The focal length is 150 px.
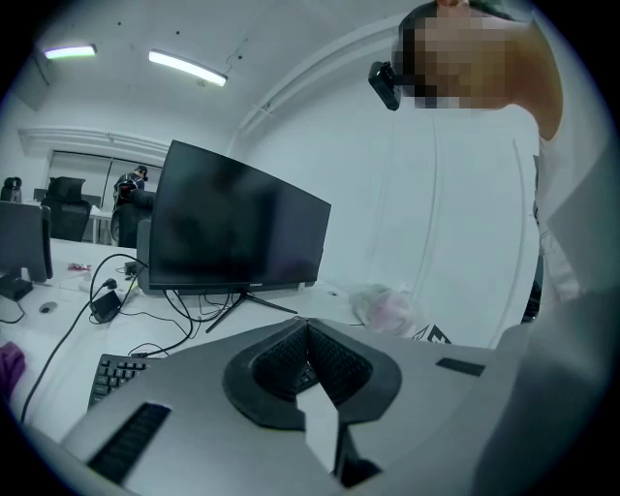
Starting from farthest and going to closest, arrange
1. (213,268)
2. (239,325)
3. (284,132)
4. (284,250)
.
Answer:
(284,132) > (284,250) > (239,325) > (213,268)

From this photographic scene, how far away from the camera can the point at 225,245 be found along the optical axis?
0.374 metres

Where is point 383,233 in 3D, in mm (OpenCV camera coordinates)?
(463, -93, 836)

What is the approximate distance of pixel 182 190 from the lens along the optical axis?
270 millimetres

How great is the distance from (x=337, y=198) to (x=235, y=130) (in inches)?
115.89

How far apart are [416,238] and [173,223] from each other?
1008 mm

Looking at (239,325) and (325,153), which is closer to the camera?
(239,325)

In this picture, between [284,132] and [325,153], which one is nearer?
[325,153]

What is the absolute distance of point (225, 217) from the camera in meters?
0.358

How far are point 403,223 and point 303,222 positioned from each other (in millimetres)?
604

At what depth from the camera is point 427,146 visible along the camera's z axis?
25.06 inches

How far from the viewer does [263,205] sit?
0.431 meters

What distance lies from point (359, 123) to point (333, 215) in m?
0.860

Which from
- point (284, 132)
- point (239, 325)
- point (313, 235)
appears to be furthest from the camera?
point (284, 132)

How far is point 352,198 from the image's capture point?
3.320 feet

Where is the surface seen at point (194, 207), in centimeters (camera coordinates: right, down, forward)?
(-27.8, -10.1, 29.9)

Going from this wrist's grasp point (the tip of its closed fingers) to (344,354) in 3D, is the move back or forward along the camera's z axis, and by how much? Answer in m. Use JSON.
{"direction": "back", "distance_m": 0.041}

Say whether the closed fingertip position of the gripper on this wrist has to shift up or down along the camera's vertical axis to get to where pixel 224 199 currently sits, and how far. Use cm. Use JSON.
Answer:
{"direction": "up", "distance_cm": 18.6}

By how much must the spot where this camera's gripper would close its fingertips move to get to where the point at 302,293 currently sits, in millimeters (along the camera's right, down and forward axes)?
(-35, 184, 657)

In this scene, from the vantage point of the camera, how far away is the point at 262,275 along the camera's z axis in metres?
0.479

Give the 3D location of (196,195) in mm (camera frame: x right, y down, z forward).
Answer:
(-272, -132, 295)

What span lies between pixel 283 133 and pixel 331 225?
1.831 meters

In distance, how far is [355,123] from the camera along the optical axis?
3.332 feet

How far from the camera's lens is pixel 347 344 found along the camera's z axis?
2.78 inches

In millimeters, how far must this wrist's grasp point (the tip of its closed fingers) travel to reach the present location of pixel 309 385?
274

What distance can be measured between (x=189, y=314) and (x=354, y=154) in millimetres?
1375
